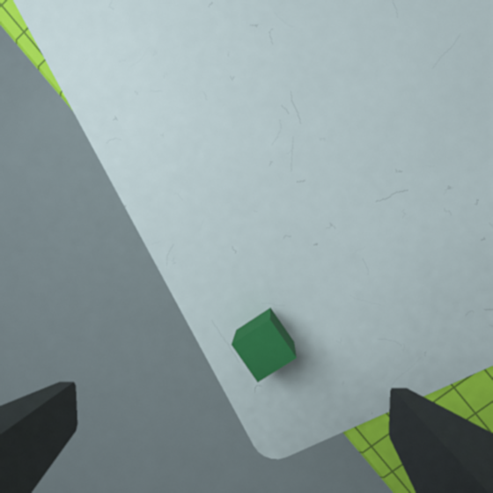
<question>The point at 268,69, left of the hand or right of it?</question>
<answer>right</answer>
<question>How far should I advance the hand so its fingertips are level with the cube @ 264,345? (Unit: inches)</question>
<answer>2.8</answer>
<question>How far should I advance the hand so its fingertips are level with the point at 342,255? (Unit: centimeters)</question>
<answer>9.2</answer>
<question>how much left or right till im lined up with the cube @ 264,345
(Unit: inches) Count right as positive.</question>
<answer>0.4</answer>
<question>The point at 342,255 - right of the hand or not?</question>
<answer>Yes</answer>
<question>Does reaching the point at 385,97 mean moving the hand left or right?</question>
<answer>right</answer>
